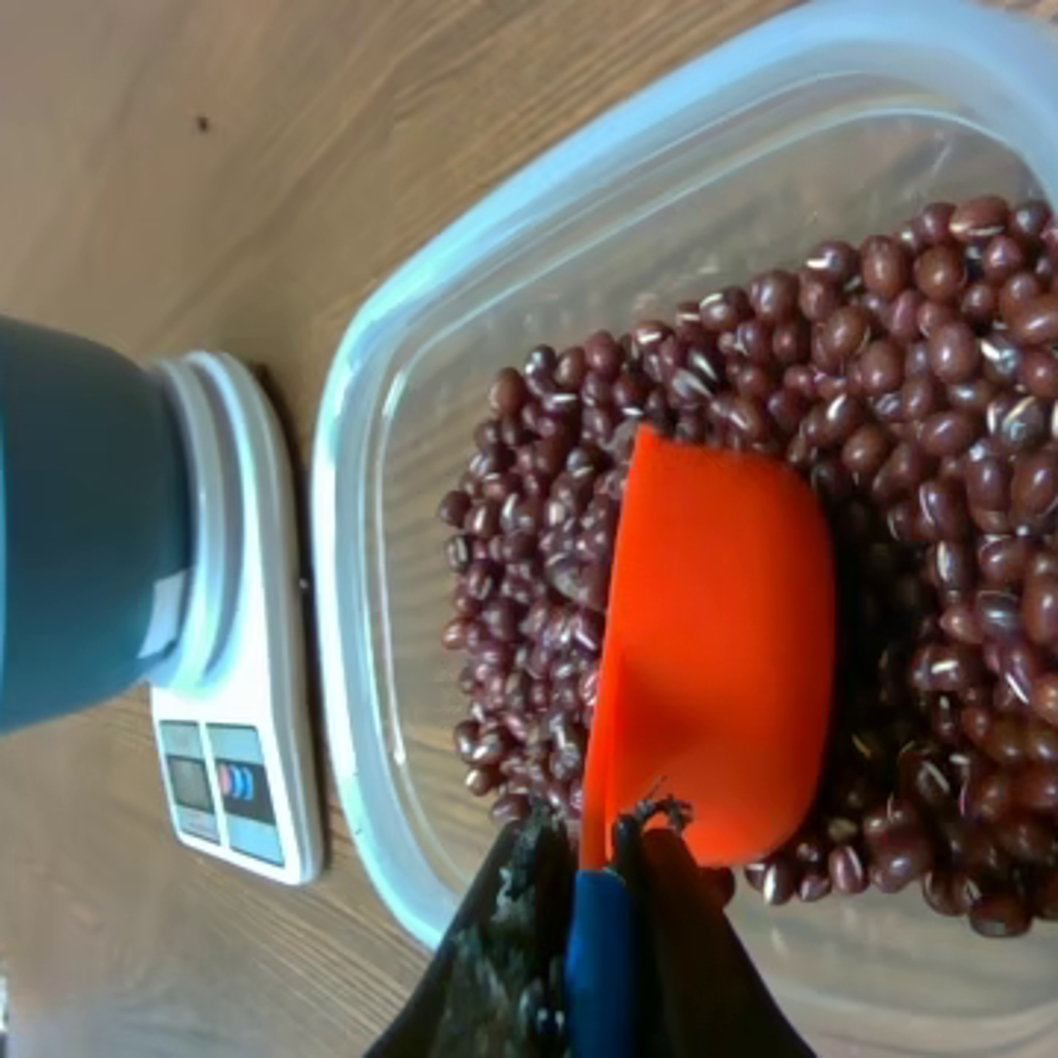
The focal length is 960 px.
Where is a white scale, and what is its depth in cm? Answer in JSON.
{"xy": [227, 677], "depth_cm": 38.3}
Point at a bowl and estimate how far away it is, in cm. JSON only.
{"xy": [874, 107], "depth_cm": 10.1}
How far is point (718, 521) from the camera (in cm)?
12.5
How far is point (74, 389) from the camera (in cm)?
33.6
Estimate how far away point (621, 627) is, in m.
0.117
